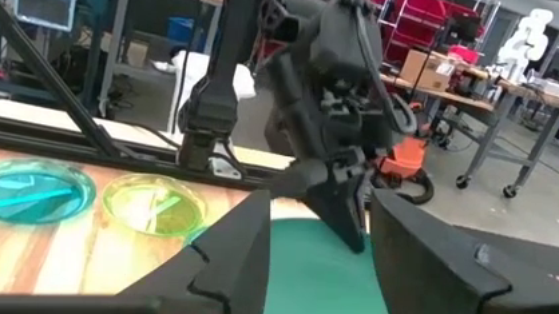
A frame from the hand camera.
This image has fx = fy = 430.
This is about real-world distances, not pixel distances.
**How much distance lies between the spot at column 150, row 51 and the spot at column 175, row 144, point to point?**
103.7 inches

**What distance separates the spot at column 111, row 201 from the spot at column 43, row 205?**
3.5 inches

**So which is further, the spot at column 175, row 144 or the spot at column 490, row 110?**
The spot at column 490, row 110

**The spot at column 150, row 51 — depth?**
125.7 inches

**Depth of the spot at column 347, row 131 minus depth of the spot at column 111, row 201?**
-8.5 inches

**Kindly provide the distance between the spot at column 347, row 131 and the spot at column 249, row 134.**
110.3 inches

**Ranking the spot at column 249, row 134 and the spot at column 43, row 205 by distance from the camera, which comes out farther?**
The spot at column 249, row 134

